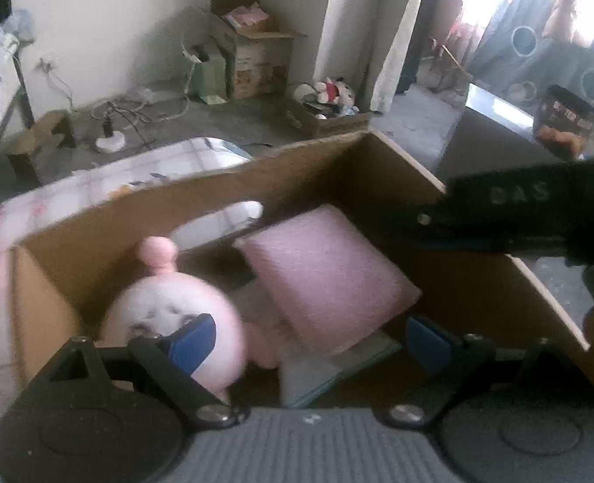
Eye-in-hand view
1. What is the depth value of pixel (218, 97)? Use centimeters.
142 centimeters
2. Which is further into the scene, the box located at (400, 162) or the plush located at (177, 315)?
The box
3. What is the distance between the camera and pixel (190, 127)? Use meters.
1.28 meters
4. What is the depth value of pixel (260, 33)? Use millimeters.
1196 millimeters
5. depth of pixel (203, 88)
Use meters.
1.36 meters
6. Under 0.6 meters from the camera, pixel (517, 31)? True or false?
False
